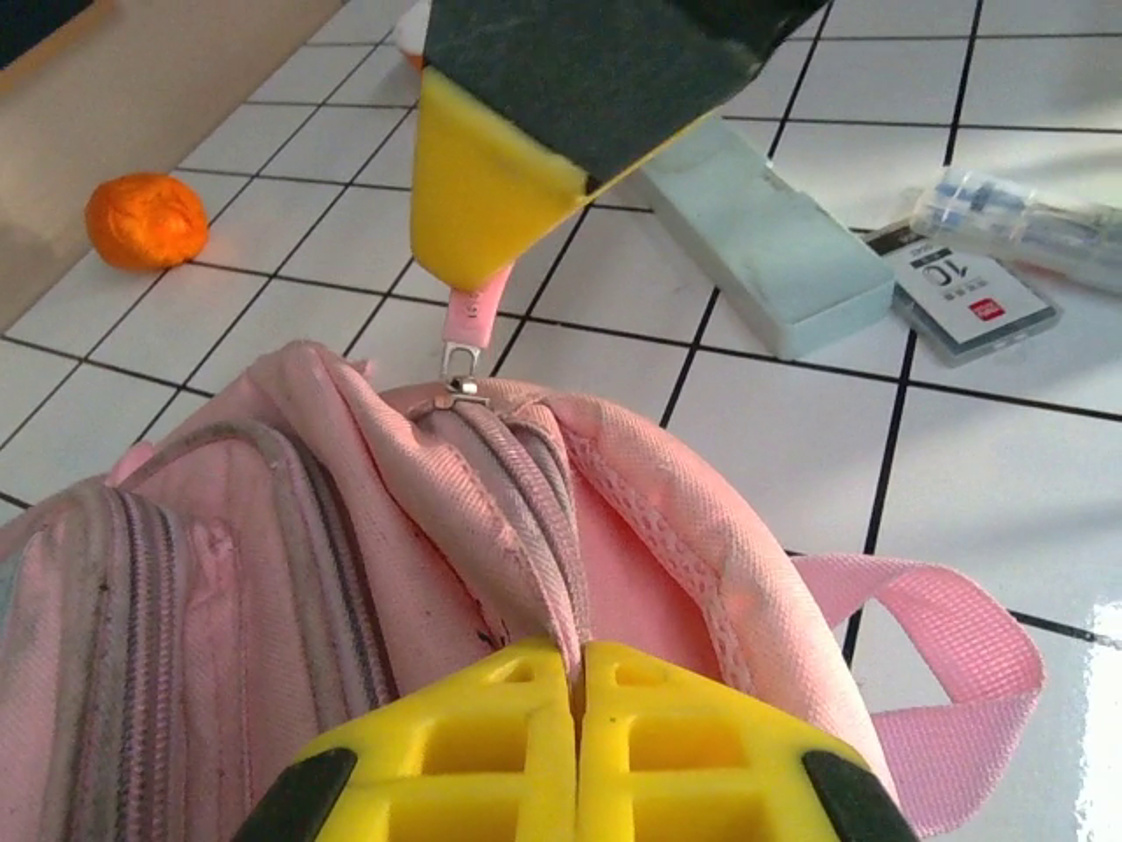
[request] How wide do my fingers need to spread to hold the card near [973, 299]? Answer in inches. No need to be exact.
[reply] Approx. 3 inches
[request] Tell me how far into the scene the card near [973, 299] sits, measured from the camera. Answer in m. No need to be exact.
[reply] Approx. 0.33 metres
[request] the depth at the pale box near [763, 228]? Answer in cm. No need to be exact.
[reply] Approx. 36 centimetres
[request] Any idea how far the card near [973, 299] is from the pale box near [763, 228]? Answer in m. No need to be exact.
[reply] Approx. 0.11 metres
